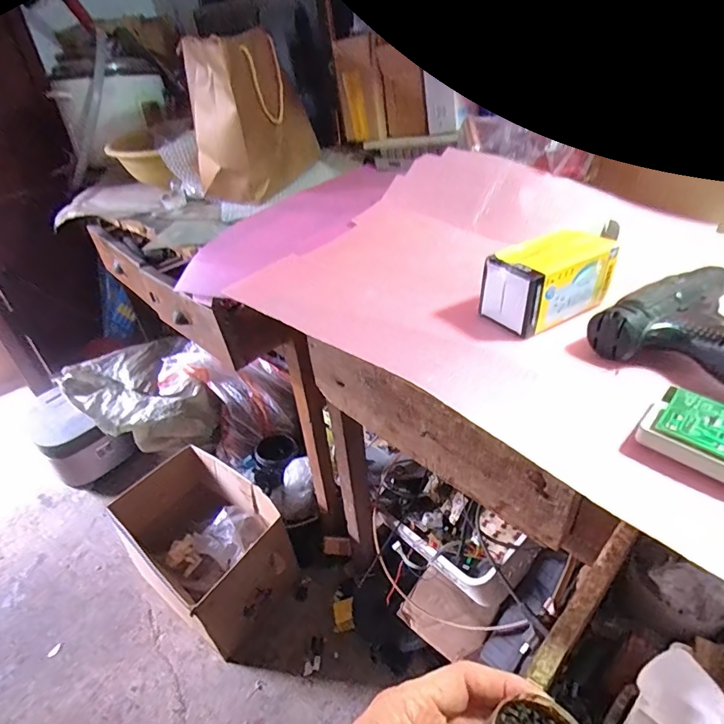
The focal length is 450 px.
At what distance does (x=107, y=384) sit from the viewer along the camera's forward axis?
4.164 ft

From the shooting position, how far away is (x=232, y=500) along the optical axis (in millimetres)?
1070

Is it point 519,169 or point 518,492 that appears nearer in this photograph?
point 518,492

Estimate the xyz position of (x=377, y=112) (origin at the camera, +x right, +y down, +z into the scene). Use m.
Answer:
(0.032, -0.524, 0.936)

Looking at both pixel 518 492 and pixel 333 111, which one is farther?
pixel 333 111

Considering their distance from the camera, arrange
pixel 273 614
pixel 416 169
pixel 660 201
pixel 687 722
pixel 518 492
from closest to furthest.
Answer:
1. pixel 687 722
2. pixel 518 492
3. pixel 660 201
4. pixel 416 169
5. pixel 273 614

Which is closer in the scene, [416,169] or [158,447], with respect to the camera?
[416,169]

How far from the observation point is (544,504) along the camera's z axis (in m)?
0.456

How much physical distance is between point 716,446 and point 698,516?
4.8cm

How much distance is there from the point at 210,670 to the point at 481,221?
1.040m

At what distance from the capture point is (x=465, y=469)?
0.517 m

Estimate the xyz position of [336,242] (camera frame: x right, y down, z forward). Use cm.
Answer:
(-3.7, -17.2, 64.0)

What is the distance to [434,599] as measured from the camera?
2.811 ft

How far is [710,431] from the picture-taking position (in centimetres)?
30.2

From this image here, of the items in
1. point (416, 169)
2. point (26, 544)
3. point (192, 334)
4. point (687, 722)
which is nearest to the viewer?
point (687, 722)

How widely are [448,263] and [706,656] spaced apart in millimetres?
444

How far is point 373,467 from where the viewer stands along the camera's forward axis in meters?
1.013

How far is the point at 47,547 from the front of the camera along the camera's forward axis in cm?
121.4

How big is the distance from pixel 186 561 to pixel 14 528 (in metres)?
0.583

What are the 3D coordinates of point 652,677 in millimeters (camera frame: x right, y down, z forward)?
(202, 219, 309)

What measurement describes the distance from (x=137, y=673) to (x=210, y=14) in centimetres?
147.5

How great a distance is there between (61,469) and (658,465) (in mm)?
1420

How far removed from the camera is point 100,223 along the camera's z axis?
3.523 ft
